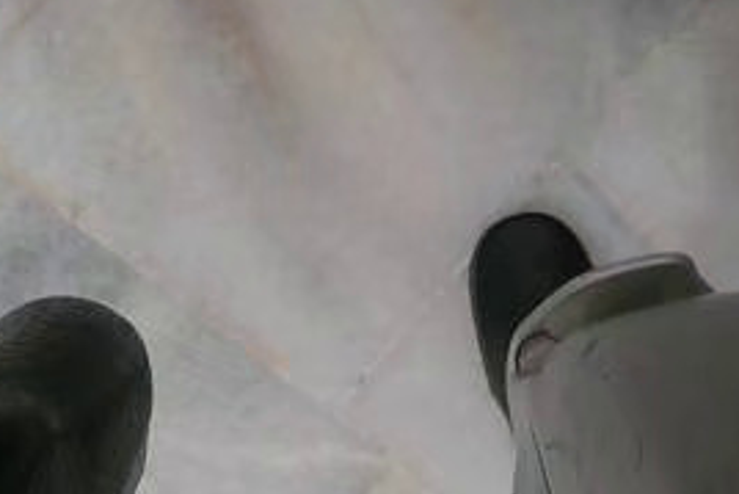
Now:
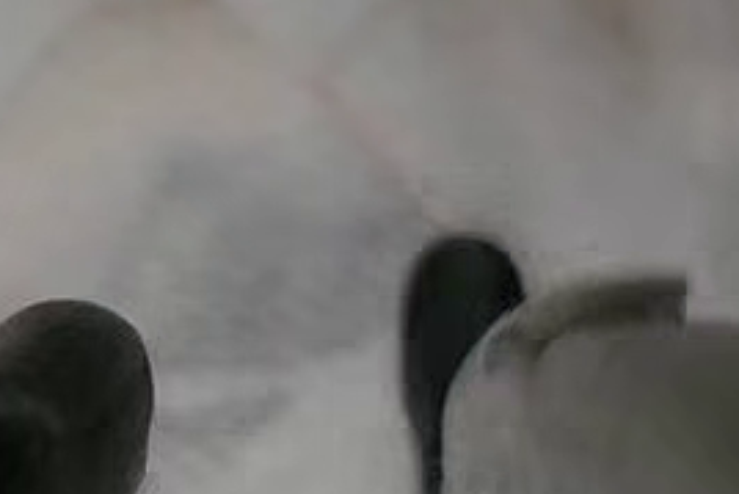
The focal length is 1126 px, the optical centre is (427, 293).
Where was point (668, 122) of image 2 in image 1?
[299, 110]
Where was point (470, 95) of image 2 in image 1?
[100, 110]
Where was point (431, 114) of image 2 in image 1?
[66, 135]
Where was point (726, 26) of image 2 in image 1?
[341, 5]
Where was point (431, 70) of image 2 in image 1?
[59, 91]
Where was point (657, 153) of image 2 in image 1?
[293, 142]
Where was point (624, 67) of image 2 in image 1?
[246, 61]
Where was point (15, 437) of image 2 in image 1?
on the gripper
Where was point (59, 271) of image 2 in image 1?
out of view
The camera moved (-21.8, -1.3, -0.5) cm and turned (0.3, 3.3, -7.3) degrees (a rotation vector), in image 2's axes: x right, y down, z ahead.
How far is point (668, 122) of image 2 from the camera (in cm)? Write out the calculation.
In image 1: (299, 110)
Lens distortion: small
Without the rotation = (299, 110) rotated by (-0.3, -3.3, 7.3) degrees = (257, 96)
Parallax in x = 257 - 668 = -411 px
Pixels from centre = 257 - 427 = -170 px
Depth = (focal length * move right - pixels from centre * move ahead) / parallax = (1126 * (-21.8) - (-170) * (-0.5)) / (-411) = (-24546.8 - 85) / (-411) = -24631.8 / (-411) = 59.9 cm
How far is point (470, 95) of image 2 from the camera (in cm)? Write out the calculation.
In image 1: (100, 110)
Lens distortion: small
Without the rotation = (100, 110) rotated by (-0.3, -3.3, 7.3) degrees = (55, 68)
Parallax in x = 55 - 470 = -415 px
Pixels from centre = 55 - 427 = -372 px
Depth = (focal length * move right - pixels from centre * move ahead) / parallax = (1126 * (-21.8) - (-372) * (-0.5)) / (-415) = (-24546.8 - 186) / (-415) = -24732.8 / (-415) = 59.6 cm
